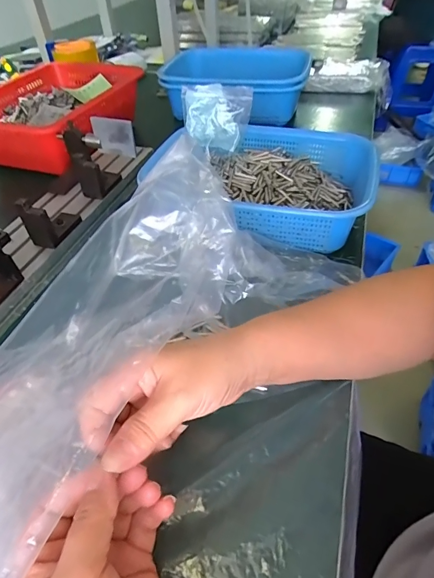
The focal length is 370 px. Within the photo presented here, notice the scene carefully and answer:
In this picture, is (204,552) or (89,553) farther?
(204,552)

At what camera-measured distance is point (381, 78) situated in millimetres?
773

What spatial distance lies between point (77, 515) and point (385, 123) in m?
2.288

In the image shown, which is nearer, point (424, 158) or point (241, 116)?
point (241, 116)

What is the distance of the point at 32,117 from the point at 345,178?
53.8 cm

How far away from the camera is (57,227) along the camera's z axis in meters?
0.454

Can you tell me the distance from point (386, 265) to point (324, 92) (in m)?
0.850

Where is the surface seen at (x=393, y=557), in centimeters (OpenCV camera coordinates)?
(18.1, 27.5, 38.1)

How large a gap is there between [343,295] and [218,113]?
34.3 centimetres

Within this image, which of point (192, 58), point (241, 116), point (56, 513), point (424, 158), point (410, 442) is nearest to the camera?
point (56, 513)

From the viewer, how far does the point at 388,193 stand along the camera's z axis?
1962mm

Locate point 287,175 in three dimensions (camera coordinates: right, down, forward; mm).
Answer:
(93, -148, 487)

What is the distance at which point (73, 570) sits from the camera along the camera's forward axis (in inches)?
6.93

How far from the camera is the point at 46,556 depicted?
201 mm

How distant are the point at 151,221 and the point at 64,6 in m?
1.352

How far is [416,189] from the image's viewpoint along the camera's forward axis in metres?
1.983

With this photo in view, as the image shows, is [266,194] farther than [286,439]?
Yes

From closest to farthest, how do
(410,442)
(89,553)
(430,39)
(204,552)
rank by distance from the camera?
(89,553) → (204,552) → (410,442) → (430,39)

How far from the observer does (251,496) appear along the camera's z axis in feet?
0.888

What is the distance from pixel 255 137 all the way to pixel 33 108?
0.423 meters

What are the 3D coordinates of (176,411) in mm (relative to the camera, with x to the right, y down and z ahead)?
(-26, 77, 235)

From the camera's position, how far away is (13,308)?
39.9cm

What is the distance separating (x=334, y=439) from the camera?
0.298 metres
